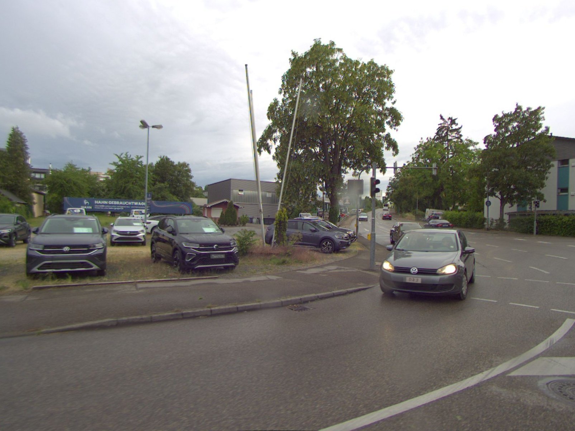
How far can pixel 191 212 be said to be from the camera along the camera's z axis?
174 feet

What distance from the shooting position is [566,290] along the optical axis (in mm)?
8009

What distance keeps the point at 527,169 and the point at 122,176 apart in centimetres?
6476

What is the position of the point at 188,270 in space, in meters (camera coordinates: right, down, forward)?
(-2.68, 1.42, 9.45)

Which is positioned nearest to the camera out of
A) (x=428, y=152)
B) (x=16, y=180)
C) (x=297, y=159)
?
(x=297, y=159)

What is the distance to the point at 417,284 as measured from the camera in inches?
306

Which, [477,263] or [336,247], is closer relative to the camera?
[477,263]

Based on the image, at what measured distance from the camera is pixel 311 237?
1654cm

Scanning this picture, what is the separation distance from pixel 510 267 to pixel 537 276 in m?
2.12

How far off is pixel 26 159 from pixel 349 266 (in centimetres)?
5510

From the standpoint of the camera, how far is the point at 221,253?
972 centimetres

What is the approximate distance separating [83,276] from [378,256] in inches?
413

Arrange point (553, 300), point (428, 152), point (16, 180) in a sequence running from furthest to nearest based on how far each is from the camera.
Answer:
1. point (428, 152)
2. point (16, 180)
3. point (553, 300)

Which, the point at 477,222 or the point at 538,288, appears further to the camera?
the point at 477,222

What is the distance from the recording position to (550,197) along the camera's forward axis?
3888cm

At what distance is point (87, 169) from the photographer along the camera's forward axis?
72.9 m

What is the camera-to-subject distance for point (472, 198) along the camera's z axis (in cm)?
5862

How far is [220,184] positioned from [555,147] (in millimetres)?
53029

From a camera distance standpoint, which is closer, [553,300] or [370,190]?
[553,300]

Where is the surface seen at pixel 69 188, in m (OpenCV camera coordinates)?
(-34.86, -4.11, 55.61)

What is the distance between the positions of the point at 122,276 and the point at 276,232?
670cm

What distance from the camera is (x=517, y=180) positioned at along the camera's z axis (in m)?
35.5

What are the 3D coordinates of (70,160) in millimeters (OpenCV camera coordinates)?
(-43334, -10607, 69684)
